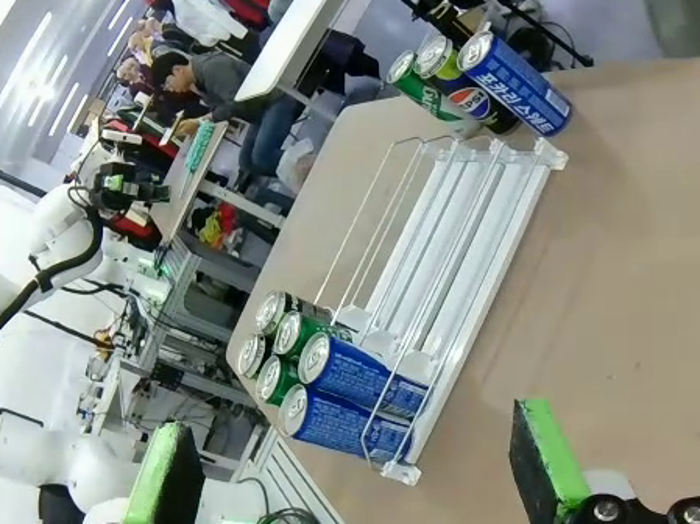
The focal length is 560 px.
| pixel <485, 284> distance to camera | 57.7 cm |
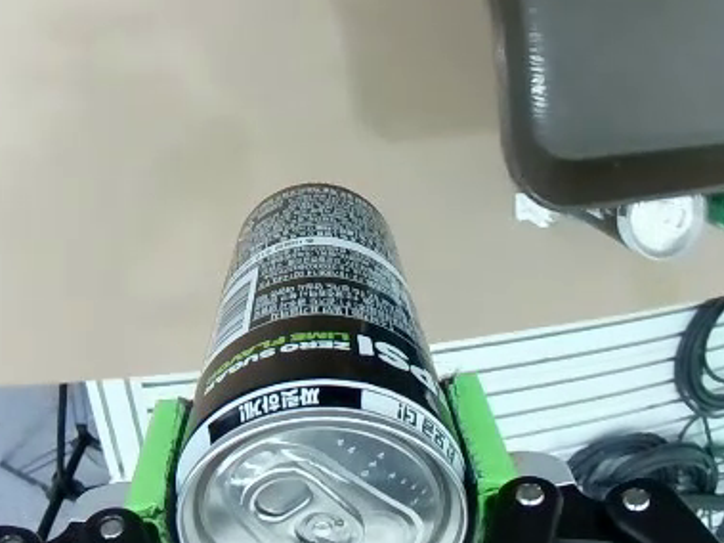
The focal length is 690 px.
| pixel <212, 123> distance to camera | 47.3 cm |
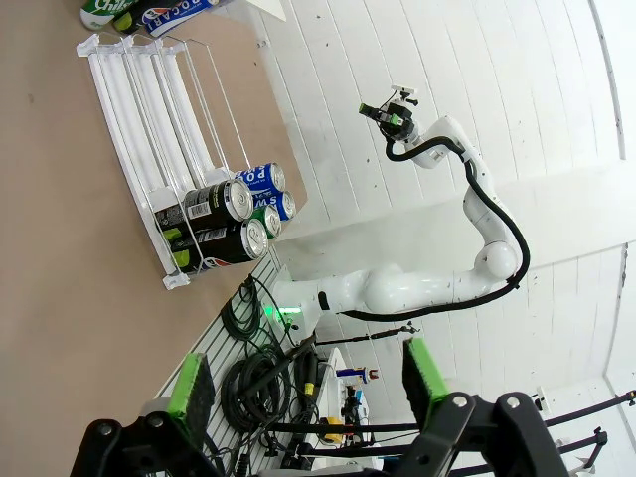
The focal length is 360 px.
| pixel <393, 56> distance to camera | 172.1 cm |
